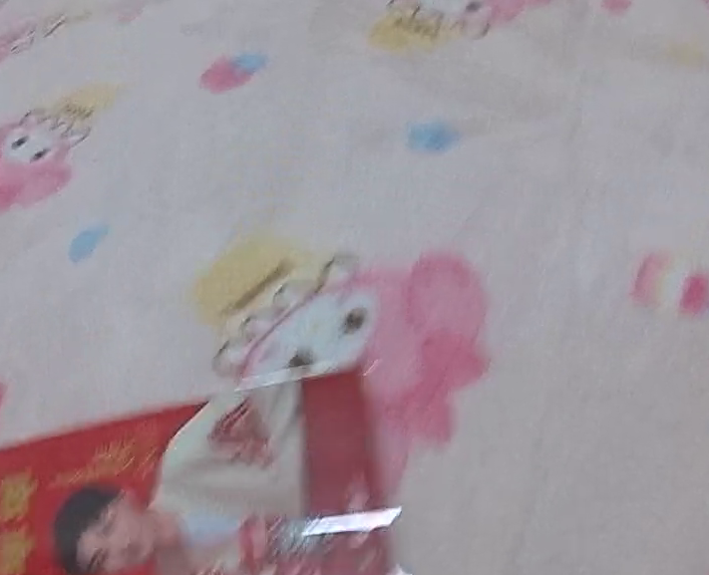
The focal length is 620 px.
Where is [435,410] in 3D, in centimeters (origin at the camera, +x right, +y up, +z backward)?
(2.1, -3.1, -15.6)

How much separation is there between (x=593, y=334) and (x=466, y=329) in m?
0.036

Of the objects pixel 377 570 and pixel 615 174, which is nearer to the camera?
pixel 377 570

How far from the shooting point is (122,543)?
0.487ft

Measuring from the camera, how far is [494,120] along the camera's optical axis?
0.743ft

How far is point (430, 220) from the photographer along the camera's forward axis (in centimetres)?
19.9

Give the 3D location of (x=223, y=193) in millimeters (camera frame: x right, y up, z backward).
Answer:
(-49, 37, -230)

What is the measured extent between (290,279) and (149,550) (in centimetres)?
9.3

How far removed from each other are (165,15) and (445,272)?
0.907 feet

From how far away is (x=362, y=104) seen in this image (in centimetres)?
24.8

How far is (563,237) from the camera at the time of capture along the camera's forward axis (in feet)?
0.600

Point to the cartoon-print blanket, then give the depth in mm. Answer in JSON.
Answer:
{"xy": [538, 165], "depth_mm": 205}

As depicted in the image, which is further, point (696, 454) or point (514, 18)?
point (514, 18)

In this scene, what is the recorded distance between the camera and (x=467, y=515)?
136 mm

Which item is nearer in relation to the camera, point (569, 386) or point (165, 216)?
point (569, 386)

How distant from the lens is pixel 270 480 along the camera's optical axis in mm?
152

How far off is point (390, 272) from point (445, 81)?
106 millimetres

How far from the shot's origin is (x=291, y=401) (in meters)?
0.166

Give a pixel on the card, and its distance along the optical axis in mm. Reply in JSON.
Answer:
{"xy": [179, 555], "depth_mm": 144}
